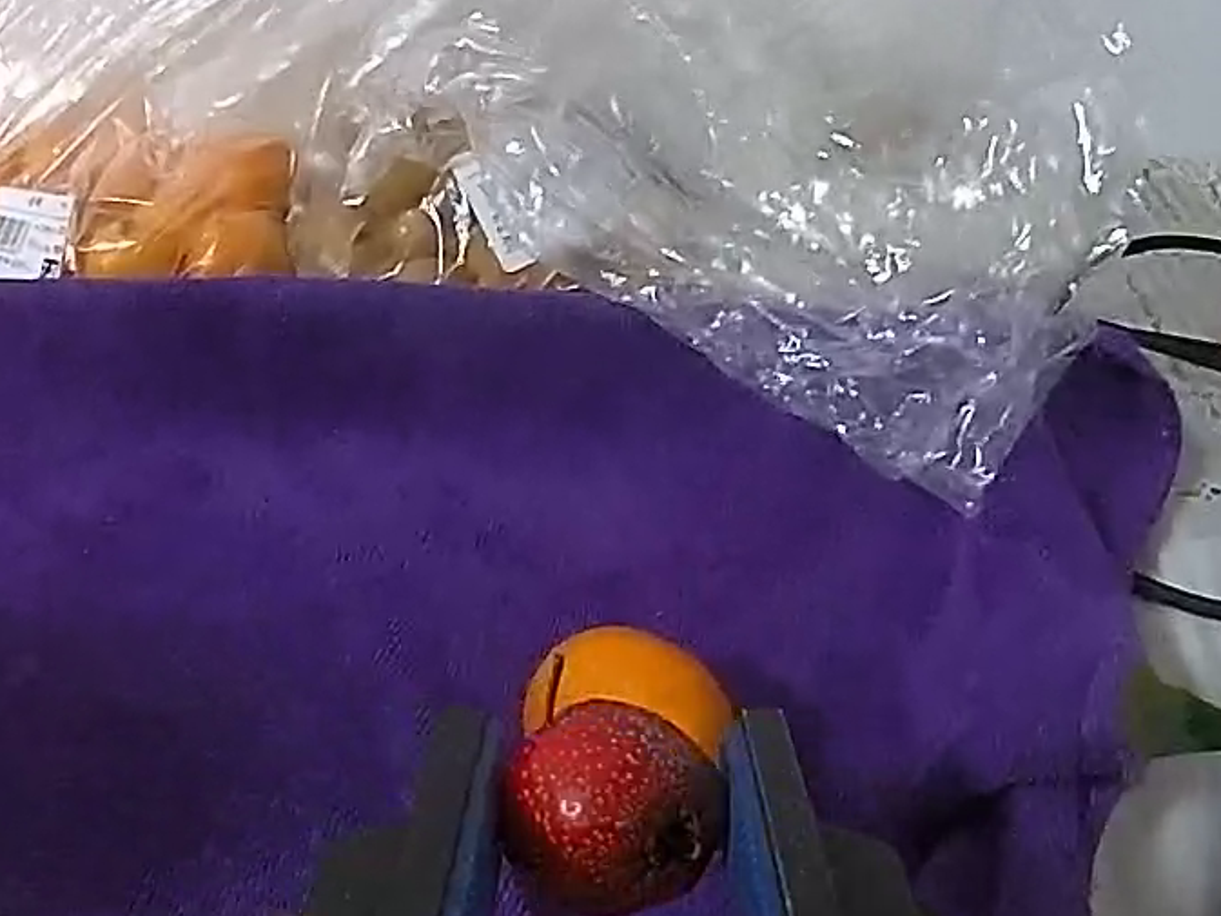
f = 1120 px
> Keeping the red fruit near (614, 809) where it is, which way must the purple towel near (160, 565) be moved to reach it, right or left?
right
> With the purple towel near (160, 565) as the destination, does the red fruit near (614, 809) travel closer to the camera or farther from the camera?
farther
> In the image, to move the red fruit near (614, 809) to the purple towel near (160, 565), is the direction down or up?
up
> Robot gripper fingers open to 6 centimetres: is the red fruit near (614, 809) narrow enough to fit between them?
Yes
